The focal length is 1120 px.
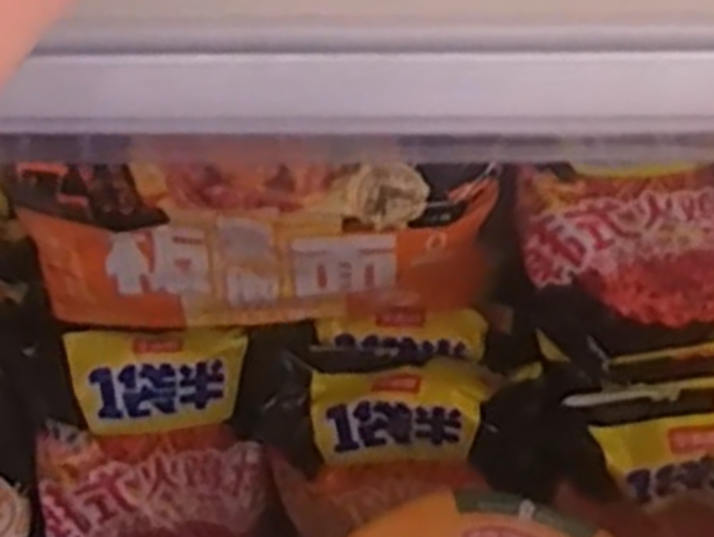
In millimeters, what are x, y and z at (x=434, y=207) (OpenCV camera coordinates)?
(38, -30, 548)

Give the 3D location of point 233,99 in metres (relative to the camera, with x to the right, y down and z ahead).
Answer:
(-0.044, -0.061, 0.404)

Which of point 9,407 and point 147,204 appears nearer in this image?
point 147,204

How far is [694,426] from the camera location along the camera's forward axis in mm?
566

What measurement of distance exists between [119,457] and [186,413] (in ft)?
0.14

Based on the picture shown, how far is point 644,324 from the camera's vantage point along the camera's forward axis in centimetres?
52.6

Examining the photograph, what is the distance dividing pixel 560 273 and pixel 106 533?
0.30m

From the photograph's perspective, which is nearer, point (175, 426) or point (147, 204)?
point (147, 204)

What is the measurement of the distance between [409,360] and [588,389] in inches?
3.86

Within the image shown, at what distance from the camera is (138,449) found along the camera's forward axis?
2.087 ft

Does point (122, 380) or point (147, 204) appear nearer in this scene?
point (147, 204)

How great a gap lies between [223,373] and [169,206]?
12.2 centimetres

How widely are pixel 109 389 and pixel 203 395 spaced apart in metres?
0.05

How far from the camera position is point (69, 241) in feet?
1.90

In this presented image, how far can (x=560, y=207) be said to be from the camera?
0.56 meters

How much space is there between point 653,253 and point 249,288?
207 millimetres

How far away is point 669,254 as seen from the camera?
53.8cm

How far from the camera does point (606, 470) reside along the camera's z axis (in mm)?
568

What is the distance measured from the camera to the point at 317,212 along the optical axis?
54.0 centimetres

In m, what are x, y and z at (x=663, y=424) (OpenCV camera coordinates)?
(0.156, 0.080, 0.569)

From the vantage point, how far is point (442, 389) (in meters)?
0.59
